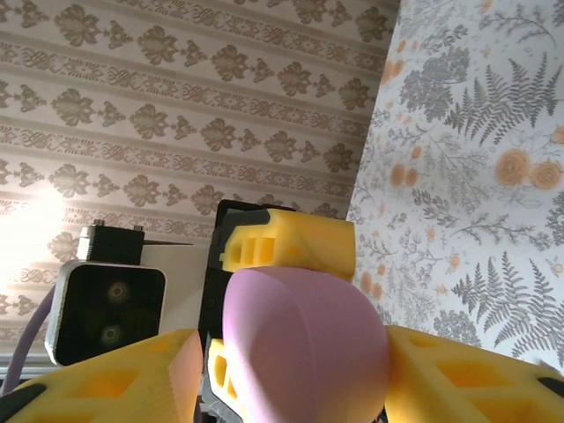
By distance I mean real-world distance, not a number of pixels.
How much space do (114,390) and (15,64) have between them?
29.34 inches

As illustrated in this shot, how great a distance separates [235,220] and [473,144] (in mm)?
391

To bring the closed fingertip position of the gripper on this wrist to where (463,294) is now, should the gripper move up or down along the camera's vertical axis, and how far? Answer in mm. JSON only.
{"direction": "down", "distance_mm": 66}

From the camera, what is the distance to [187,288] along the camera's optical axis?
0.18 m

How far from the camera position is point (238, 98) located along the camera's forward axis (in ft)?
2.29

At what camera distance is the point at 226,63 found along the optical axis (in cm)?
67.5

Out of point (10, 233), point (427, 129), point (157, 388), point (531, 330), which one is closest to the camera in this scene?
point (157, 388)

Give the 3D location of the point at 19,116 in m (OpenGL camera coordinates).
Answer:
(-0.485, 0.173, -0.622)

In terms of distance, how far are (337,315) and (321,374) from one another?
13mm

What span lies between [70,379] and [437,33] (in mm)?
619

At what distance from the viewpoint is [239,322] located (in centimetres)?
9.1

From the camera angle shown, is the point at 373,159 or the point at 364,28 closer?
the point at 373,159

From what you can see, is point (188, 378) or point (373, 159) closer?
point (188, 378)

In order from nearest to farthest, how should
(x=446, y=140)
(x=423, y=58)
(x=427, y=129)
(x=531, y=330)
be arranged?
(x=531, y=330) < (x=446, y=140) < (x=427, y=129) < (x=423, y=58)

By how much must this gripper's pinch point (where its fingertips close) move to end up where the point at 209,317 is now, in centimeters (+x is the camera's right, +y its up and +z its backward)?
(-3.9, -1.8, -7.9)

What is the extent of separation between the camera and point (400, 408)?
0.248ft

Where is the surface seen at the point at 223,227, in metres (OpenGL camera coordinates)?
(-0.028, -0.008, -0.158)

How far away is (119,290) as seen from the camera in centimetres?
14.9

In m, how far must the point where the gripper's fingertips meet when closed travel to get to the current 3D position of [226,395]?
0.05

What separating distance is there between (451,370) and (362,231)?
24.13 inches

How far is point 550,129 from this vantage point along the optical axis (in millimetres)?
337

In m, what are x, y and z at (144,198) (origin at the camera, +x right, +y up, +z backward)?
(-0.293, 0.026, -0.715)

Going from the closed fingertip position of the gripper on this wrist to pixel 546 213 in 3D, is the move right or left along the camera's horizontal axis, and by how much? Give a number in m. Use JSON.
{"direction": "right", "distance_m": 0.253}

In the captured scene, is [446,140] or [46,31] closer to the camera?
[446,140]

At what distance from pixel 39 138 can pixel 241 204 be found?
0.64 metres

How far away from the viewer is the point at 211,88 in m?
0.68

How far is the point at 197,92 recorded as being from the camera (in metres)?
0.68
